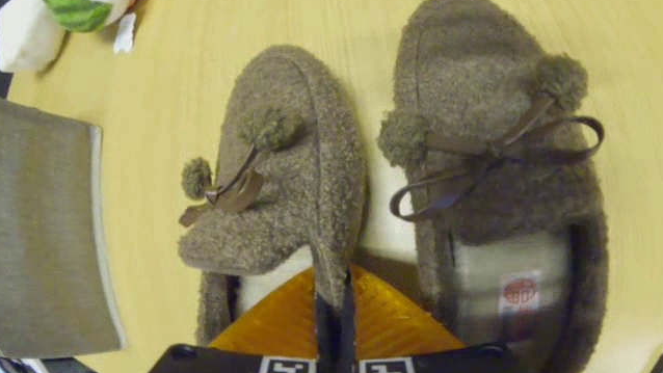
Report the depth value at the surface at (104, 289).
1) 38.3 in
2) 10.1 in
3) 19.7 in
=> 2) 10.1 in
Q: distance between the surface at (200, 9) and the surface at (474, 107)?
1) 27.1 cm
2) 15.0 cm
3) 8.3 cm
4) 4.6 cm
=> 1) 27.1 cm
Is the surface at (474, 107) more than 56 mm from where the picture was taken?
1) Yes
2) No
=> 1) Yes
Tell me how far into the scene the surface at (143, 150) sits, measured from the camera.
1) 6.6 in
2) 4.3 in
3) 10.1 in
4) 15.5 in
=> 3) 10.1 in
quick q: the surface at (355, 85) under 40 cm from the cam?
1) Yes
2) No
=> 1) Yes
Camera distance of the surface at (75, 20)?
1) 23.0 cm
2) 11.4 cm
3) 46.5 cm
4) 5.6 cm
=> 1) 23.0 cm
